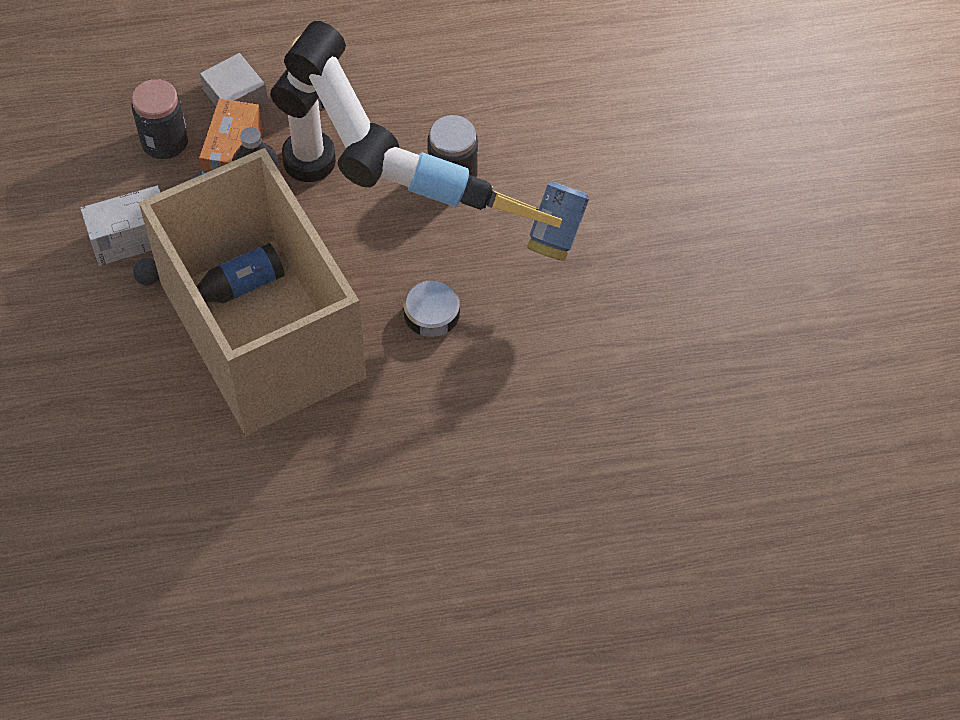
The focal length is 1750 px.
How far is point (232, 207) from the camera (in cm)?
261.3
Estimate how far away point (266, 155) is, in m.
2.55
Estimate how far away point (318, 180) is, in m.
2.79
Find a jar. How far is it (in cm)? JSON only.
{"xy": [454, 142], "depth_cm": 270.7}
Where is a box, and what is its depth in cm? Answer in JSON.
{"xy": [118, 226], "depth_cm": 266.4}
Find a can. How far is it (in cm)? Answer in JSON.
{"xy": [431, 308], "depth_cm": 264.0}
